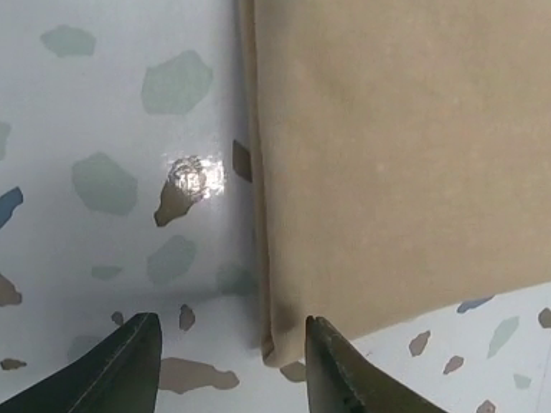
**is the spot at (491, 304) more distant from the lens than the spot at (405, 260)
Reply YES or NO.**
YES

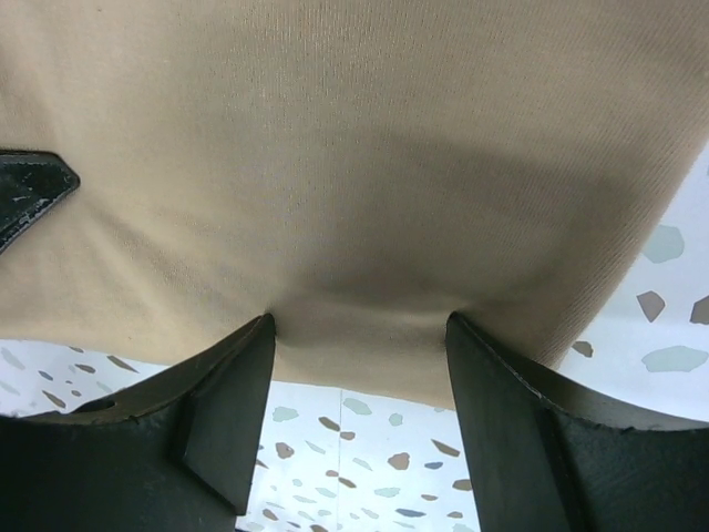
**is the spot at (154, 311) more distant from the lens than the spot at (530, 364)
Reply YES or NO.**
YES

